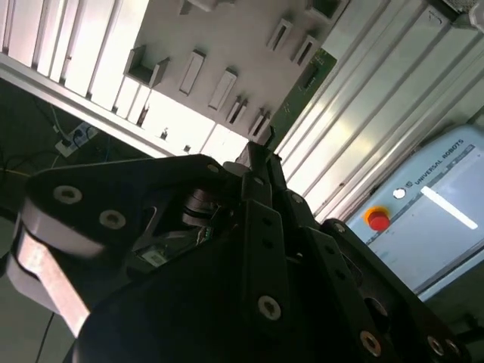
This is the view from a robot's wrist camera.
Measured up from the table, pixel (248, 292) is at 37.1 cm.
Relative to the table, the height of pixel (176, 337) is 38.1 cm.
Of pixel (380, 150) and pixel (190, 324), pixel (190, 324) is higher.
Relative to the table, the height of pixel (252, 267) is 36.3 cm.
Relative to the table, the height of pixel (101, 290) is 37.2 cm.
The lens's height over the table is 41.5 cm.
